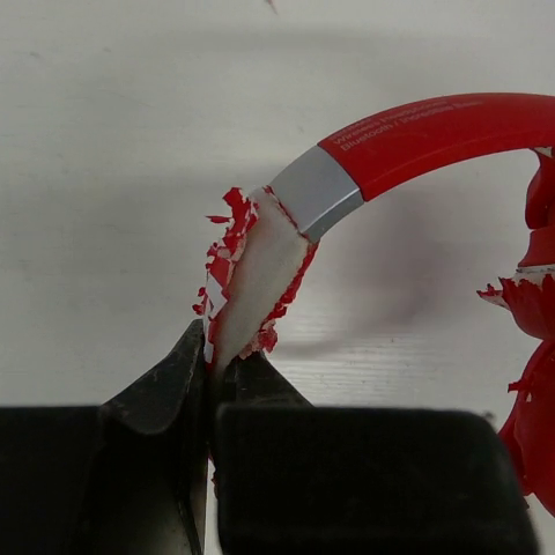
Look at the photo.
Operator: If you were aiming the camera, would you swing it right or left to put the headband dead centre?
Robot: Right
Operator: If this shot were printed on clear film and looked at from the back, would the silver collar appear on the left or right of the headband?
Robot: Right
